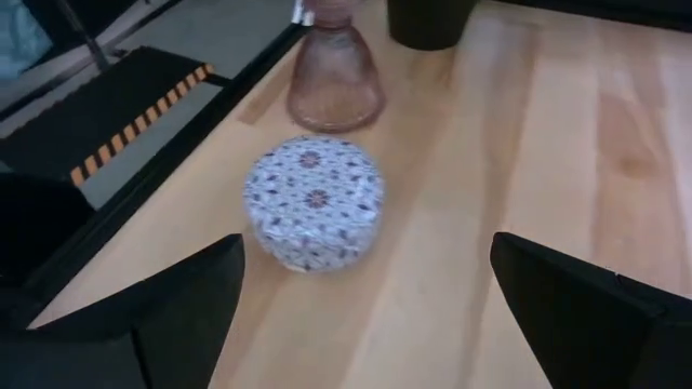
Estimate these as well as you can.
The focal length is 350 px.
Grasp planning: width of the pink patterned holder @ <314, 195>? Answer in a sentence.
I'd put it at 5.9 cm.

